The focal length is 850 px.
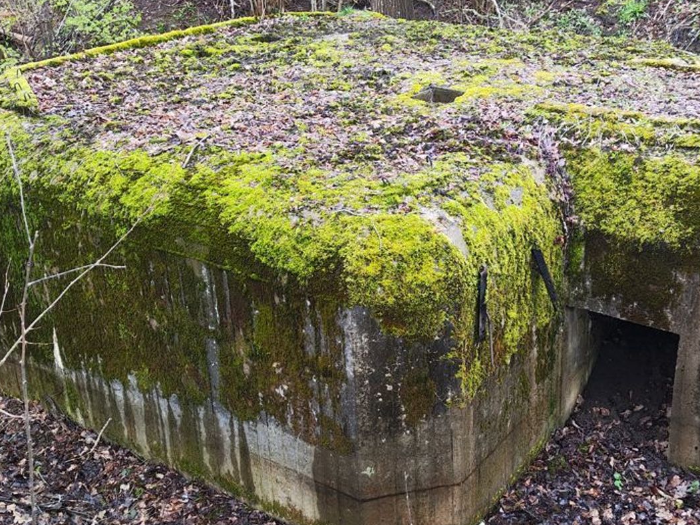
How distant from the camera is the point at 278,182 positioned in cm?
568

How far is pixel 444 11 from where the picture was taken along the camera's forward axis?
545 inches

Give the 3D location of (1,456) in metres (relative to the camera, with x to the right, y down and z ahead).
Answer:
(-2.86, 1.60, 7.06)

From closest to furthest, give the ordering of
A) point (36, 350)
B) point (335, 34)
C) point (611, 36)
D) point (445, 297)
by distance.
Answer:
point (445, 297)
point (36, 350)
point (335, 34)
point (611, 36)

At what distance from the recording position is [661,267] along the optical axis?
19.1 feet

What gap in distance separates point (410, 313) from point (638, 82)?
3.78 metres

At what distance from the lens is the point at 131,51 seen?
9172mm

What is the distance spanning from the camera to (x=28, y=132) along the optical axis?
7.01 metres

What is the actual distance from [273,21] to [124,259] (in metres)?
5.42

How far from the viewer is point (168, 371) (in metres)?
6.23

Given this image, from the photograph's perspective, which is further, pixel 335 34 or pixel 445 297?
pixel 335 34

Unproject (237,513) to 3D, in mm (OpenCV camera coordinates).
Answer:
(-819, 1836, 6230)

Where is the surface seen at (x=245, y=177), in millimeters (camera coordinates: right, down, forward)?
(-706, -579, 5768)

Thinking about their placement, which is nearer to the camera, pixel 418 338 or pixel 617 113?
pixel 418 338

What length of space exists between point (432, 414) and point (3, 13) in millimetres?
9793

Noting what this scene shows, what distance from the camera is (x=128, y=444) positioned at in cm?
693

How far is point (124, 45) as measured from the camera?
9.25 metres

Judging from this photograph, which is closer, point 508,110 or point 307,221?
point 307,221

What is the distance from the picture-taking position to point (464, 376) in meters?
5.25

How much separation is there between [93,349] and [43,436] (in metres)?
1.14

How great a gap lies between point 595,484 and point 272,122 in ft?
12.3

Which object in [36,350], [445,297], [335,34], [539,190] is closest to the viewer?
[445,297]

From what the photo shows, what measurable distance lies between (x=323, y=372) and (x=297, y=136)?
6.81ft
